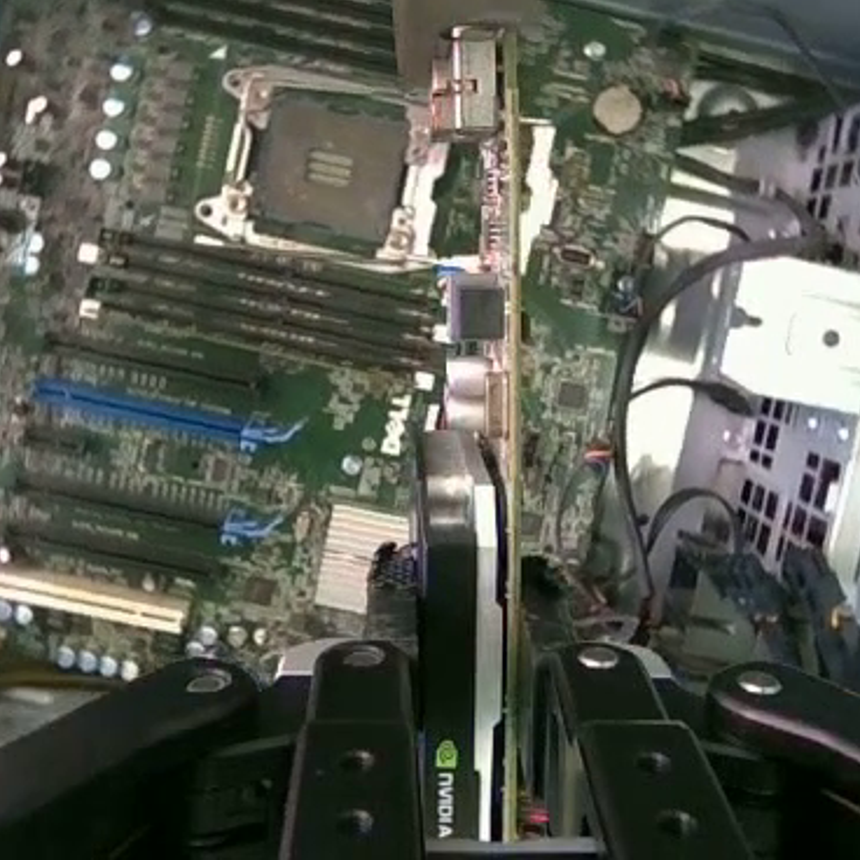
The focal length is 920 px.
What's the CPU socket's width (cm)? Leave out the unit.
8.6
